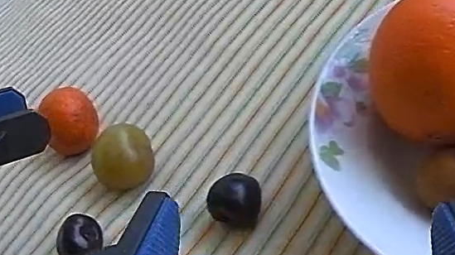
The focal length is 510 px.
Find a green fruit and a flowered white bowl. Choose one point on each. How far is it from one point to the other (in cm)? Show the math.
Green fruit: at (120, 155), depth ≈ 24.0 cm
Flowered white bowl: at (364, 166), depth ≈ 21.0 cm
Difference in the image plane ≈ 11.6 cm
Depth difference = 24.0 - 21.0 = 3.0 cm
Distance = √(difference in the image plane² + depth difference²) = √(11.6² + 3.0²) = 12.0 cm
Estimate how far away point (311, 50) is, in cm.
30.1
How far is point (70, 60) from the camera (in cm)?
34.8
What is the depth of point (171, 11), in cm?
36.4
